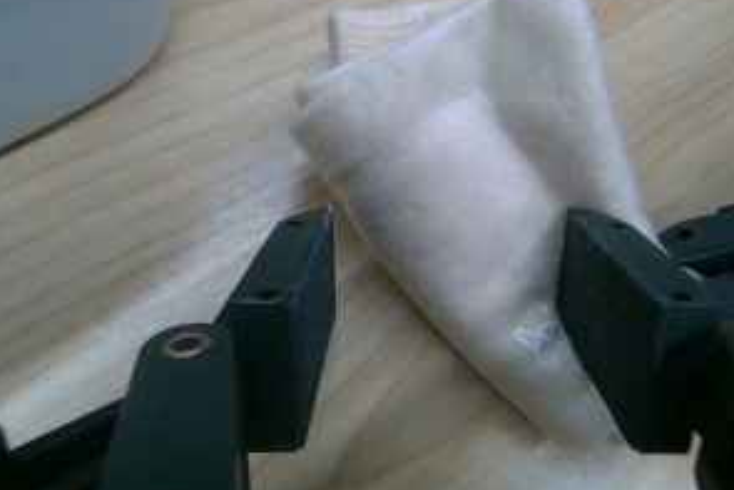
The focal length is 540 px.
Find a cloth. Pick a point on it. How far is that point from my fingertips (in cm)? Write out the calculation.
Where the fingertips would meet: pixel (444, 257), depth ≈ 11.4 cm
Cloth: pixel (459, 133), depth ≈ 8.8 cm
Forward = object depth - fingertip depth = 8.8 - 11.4 = -2.6 cm
Right of the fingertips ≈ 0.0 cm
Down from the fingertips ≈ -2.2 cm
Total distance = sqrt(forward^2 + right^2 + down^2) = sqrt((-2.6)^2 + 0.0^2 + (-2.2)^2) = 3.4 cm
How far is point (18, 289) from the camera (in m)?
0.10
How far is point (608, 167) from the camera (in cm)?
8.9
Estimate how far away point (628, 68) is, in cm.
16.3
